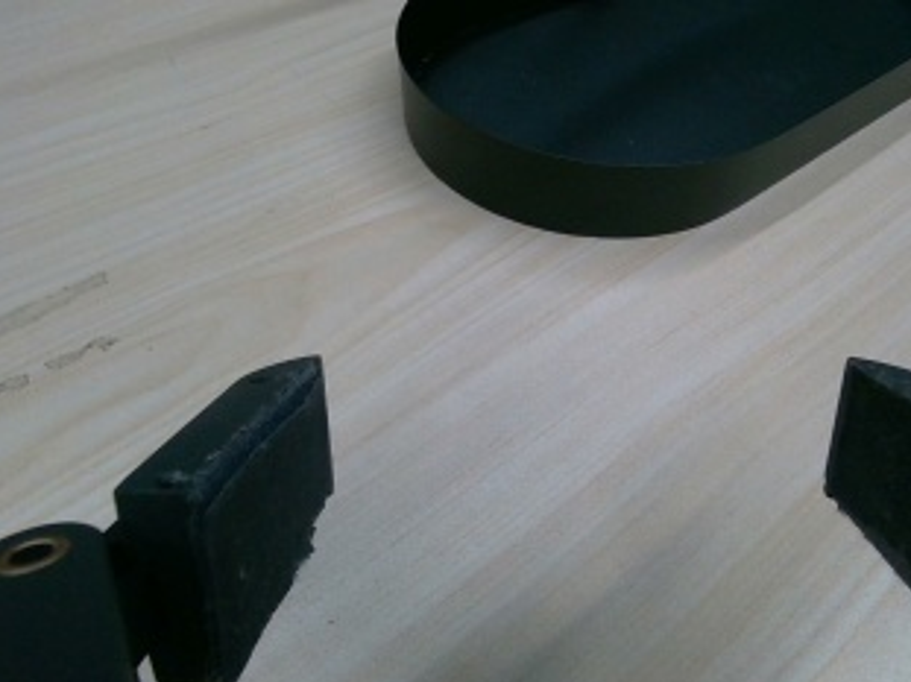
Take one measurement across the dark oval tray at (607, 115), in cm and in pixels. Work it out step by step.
True span: about 19.0 cm
Opposite edges: (405, 118), (874, 118)
Span in pixels = 874 - 405 = 469 px
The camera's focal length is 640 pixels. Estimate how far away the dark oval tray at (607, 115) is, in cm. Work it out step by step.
Distance = focal length * true span / span in pixels = 640 * 19.0 / 469 = 25.9 cm
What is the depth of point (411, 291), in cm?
20.2
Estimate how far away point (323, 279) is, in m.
0.203
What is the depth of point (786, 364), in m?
0.192
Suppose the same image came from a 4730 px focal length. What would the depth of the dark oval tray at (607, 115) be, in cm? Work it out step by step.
Distance = focal length * true span / span in pixels = 4730 * 19.0 / 469 = 191.6 cm
